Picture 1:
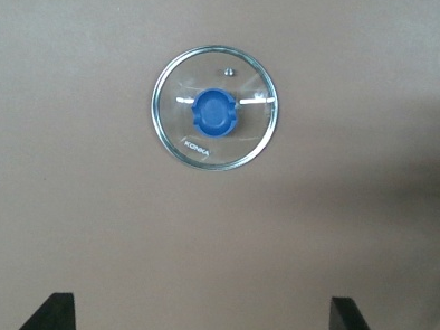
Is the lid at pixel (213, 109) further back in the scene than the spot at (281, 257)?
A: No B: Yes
A
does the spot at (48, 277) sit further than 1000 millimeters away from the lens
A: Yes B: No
B
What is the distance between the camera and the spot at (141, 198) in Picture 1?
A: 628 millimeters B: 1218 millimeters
A
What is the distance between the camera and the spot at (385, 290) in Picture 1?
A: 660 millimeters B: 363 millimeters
A
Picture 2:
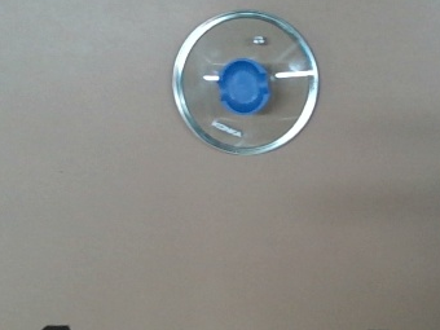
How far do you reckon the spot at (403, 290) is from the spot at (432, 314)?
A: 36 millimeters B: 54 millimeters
B
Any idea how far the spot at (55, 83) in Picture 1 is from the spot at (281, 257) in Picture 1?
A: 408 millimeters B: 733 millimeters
A
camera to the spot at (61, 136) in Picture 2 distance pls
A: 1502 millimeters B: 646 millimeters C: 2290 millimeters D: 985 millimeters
B
